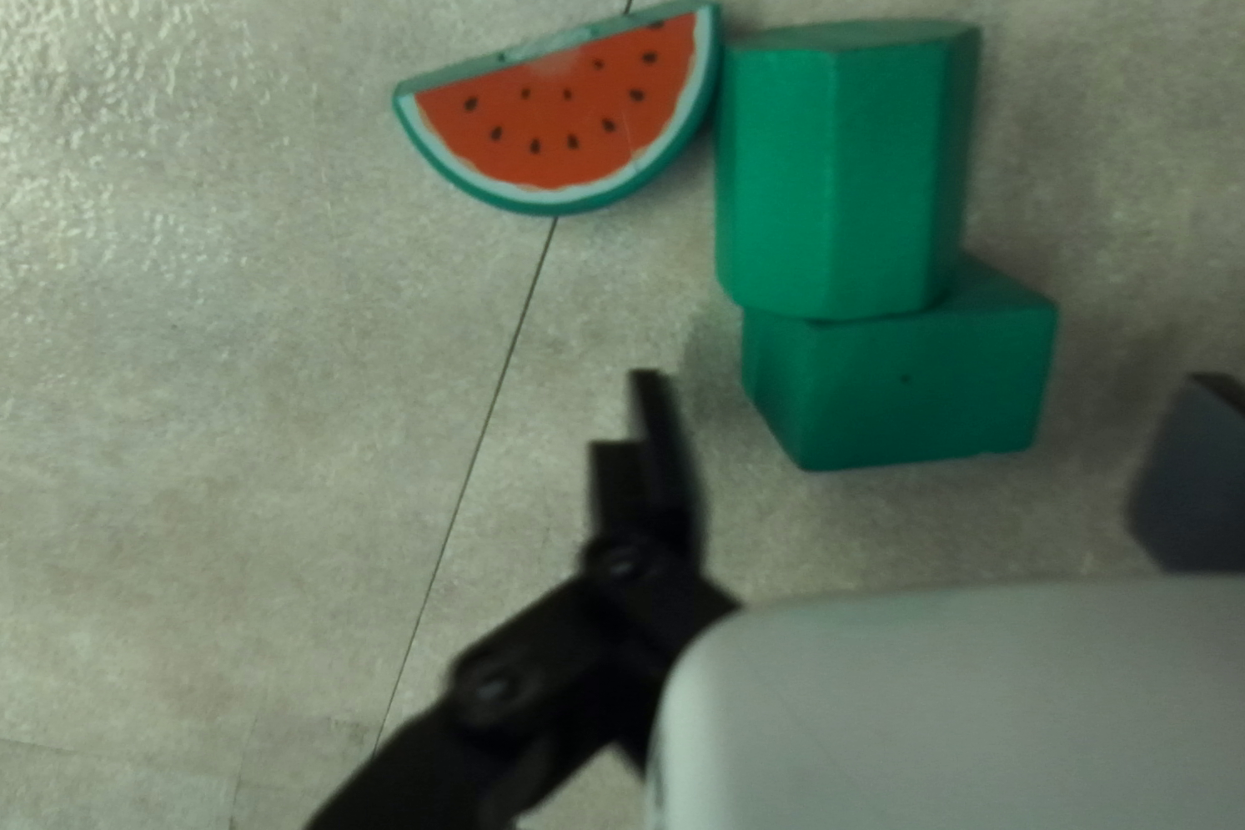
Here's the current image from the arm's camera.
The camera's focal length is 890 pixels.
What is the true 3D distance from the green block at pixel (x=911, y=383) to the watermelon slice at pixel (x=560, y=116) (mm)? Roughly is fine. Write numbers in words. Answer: Seventy millimetres
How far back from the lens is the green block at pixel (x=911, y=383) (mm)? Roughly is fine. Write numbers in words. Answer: One hundred forty-three millimetres
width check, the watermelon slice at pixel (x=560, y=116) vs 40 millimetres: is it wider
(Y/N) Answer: N
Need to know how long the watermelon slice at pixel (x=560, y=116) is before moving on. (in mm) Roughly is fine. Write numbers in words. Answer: Forty-seven millimetres
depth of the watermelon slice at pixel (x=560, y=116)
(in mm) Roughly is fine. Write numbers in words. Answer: One hundred thirty-eight millimetres
